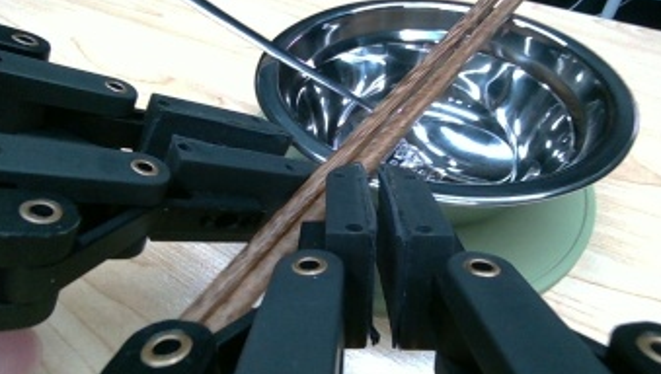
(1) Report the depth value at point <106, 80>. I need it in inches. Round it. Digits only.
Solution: 4
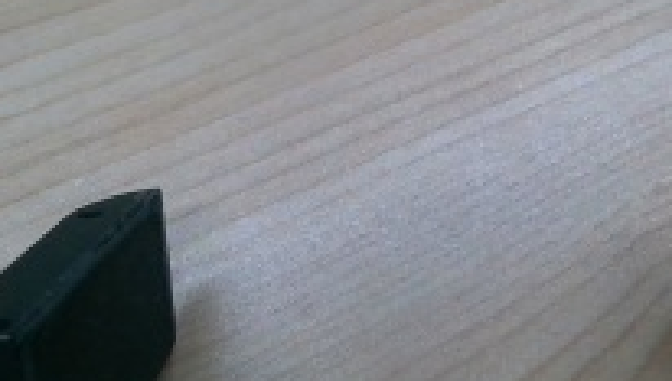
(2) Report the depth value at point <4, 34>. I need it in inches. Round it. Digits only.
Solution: 5
